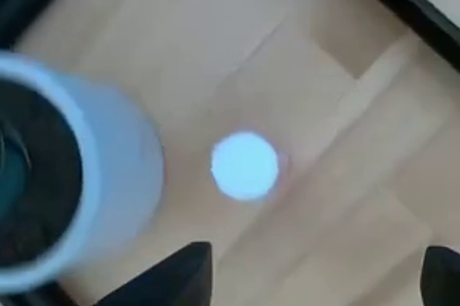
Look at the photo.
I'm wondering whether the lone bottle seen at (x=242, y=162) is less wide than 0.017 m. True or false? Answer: false
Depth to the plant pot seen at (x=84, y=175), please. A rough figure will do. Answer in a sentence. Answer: It's roughly 0.21 m from the lens.
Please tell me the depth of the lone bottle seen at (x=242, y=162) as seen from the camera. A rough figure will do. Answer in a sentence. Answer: It's about 0.21 m away.
